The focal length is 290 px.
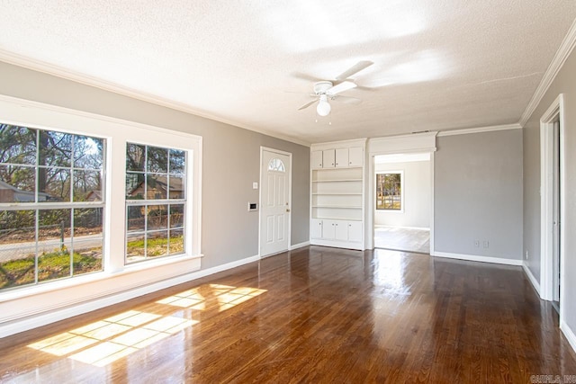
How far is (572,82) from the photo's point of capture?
2381 mm

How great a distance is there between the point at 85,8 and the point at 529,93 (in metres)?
4.53

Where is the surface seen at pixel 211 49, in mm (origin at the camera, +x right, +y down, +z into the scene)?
(-641, -1206, 2451)

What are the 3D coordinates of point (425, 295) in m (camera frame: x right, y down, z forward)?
(1.70, 1.28, 3.61)

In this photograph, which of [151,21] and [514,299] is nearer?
[151,21]

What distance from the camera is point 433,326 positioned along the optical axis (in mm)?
2752

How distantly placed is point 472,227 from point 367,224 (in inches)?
76.8

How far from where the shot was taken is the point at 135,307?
3215 mm

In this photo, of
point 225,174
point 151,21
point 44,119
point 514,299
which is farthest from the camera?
point 225,174

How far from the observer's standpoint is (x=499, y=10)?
1.92 meters

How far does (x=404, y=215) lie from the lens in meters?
10.5

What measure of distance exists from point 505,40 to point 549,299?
3.04m

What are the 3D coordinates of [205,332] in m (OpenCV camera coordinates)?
(-0.75, 1.28, 2.64)

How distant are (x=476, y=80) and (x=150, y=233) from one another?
4229mm

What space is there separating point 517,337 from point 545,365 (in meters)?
0.43

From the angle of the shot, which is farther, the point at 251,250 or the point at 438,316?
the point at 251,250

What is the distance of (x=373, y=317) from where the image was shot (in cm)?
295

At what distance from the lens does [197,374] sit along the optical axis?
6.65ft

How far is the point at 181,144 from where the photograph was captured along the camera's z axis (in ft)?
13.3

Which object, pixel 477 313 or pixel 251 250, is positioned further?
pixel 251 250

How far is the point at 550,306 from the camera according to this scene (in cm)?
324

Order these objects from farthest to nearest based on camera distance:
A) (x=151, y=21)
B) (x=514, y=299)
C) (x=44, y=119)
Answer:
(x=514, y=299) > (x=44, y=119) > (x=151, y=21)

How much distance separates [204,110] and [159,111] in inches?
25.2
